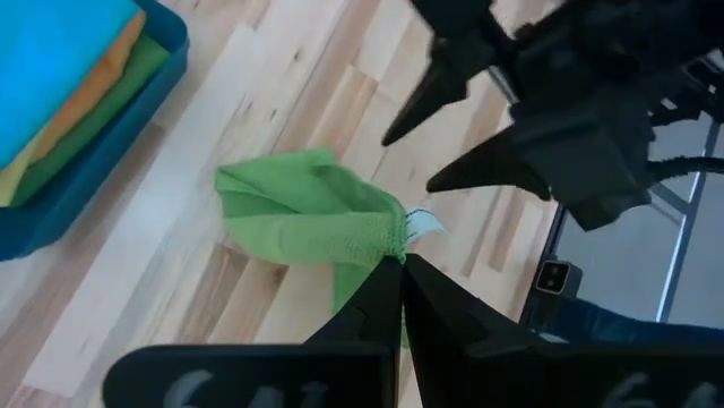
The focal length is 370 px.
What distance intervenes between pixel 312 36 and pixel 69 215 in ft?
1.046

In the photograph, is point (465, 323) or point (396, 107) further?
point (396, 107)

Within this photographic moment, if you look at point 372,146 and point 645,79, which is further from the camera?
point 372,146

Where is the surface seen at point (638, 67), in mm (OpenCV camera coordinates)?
(115, -59, 152)

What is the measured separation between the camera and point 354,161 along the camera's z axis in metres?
0.447

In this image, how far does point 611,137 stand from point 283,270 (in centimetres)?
34.3

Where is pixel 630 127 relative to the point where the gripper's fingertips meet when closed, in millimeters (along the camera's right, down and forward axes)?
(94, -50, 33)

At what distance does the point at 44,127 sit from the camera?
296 millimetres

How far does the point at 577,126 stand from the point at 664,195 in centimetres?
229.4

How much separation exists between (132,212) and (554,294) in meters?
0.508

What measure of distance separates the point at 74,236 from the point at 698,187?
104.73 inches

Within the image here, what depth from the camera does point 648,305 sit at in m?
1.807

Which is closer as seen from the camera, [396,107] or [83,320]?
[83,320]

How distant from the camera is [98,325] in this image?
35.2cm

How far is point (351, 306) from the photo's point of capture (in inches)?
2.84

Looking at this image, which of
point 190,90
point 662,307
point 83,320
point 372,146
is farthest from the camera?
point 662,307

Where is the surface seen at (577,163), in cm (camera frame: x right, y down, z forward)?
(9.3, -1.9, 16.0)

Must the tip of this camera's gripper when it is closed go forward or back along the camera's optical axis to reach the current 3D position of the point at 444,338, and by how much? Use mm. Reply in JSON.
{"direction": "back", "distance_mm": 44}

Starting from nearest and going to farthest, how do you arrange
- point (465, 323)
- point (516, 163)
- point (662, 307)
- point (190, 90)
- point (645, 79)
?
point (465, 323) < point (645, 79) < point (516, 163) < point (190, 90) < point (662, 307)

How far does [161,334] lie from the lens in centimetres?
36.8

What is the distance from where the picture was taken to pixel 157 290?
1.215 feet

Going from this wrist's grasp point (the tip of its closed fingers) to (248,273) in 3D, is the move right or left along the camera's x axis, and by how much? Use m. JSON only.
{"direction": "left", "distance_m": 0.138}

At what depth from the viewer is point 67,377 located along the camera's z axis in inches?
13.43

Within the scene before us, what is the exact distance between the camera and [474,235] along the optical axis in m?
0.493

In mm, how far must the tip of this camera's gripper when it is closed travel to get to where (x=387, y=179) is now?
354

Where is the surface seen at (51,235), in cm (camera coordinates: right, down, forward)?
(-28.5, 2.5, 32.8)

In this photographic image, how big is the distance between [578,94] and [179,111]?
1.228 ft
